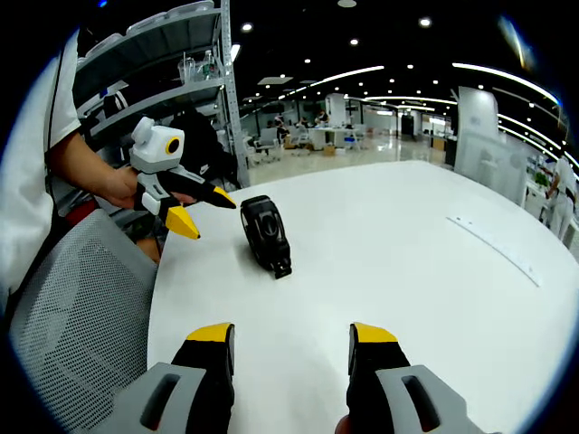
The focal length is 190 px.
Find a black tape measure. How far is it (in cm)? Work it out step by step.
Position in the image: (262, 221)
Endpoints: (254, 198), (280, 277)
Apparent size = sqrt((280 - 254)**2 + (277 - 198)**2) = 83 px
Actual size ~ 11.7 cm
Distance = focal length * actual size / apparent size = 190 * 11.7 / 83 = 26.8 cm
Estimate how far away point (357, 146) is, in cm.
435.8
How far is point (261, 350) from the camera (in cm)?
15.9
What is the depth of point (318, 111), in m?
5.194
